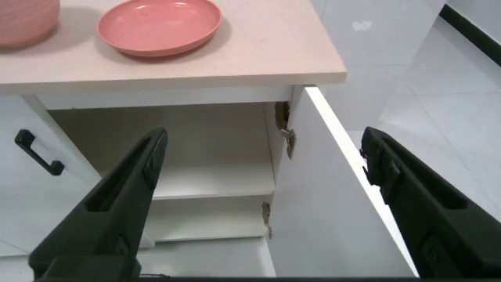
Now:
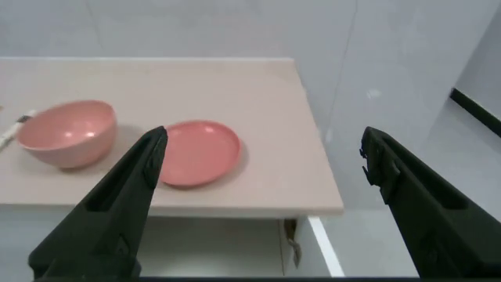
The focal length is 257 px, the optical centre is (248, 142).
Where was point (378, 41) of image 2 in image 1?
out of view
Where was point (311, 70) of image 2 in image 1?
out of view
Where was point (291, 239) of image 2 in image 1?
[284, 128]
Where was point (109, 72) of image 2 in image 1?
out of view
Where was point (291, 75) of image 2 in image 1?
out of view
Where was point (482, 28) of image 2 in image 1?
out of view
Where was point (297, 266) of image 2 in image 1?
[290, 157]
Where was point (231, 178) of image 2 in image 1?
[211, 50]
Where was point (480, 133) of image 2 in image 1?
[467, 54]
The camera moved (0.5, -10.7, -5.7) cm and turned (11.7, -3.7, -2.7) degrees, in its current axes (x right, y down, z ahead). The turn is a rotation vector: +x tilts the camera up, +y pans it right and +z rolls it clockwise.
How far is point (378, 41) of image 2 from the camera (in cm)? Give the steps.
In image 1: out of view, so can't triangulate
Depth by eye ≈ 77.6 cm
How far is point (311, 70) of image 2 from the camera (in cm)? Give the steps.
In image 1: out of view, so can't triangulate
Depth by eye ≈ 83.7 cm
